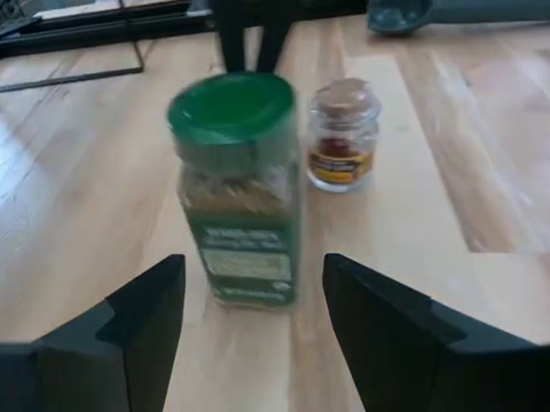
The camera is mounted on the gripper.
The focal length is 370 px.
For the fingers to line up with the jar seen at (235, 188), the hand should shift 0.007 metres left.
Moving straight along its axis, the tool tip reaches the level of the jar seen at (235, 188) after 0.019 metres.
